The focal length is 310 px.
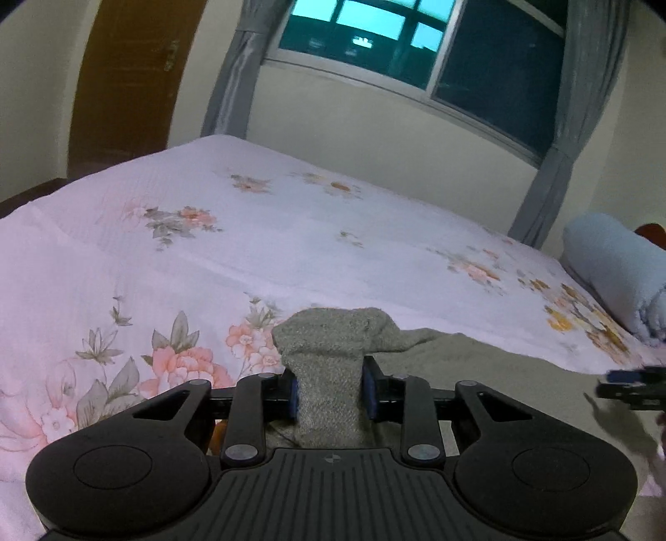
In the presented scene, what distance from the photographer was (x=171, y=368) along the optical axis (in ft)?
0.633

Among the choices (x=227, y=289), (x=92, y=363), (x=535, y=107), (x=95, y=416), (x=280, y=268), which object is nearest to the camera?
(x=95, y=416)

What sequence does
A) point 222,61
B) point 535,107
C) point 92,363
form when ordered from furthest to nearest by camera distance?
point 535,107, point 222,61, point 92,363

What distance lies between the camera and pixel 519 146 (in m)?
1.381

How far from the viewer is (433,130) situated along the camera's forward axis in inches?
53.16

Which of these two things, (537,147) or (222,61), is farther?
(537,147)

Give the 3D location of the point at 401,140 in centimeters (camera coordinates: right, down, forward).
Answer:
(33.0, -72.9, 137.0)

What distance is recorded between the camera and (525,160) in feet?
4.623

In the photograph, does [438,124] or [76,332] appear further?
[438,124]

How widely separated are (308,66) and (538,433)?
1.639 meters

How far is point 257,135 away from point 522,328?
1404 mm

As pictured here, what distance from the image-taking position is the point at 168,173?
49.8 centimetres

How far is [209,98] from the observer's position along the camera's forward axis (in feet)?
4.010

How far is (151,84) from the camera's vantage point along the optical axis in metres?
1.152

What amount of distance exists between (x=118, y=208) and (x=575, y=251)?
56.69 inches

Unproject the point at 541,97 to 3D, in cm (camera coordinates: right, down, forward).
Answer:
(120.7, -112.2, 124.3)

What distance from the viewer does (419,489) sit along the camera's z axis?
5.1 cm

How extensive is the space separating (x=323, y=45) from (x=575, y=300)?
1.554 meters

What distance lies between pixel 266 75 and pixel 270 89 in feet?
0.262

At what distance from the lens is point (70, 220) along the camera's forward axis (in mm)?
276

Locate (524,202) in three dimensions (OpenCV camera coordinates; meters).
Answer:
(1.091, -0.507, 1.498)

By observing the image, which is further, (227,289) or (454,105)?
(454,105)

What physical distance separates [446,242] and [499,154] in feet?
3.760
